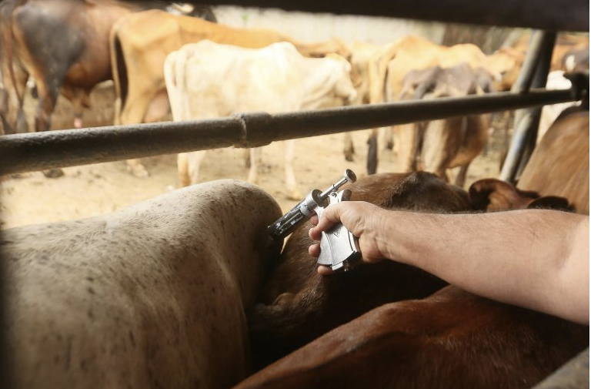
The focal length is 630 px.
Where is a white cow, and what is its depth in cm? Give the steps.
Position in the image: (250, 91)
Endpoints: (168, 97), (350, 83)
Span in the image = √((350 − 168)² + (97 − 83)²) = 183 px
Physical span ≈ 143.3 cm
Depth = focal length × physical span ÷ span in the image = 630 × 143.3 ÷ 183 = 493.3 cm
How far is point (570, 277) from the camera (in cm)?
157.0
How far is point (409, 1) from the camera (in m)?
1.37
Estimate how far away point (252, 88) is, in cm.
494.5
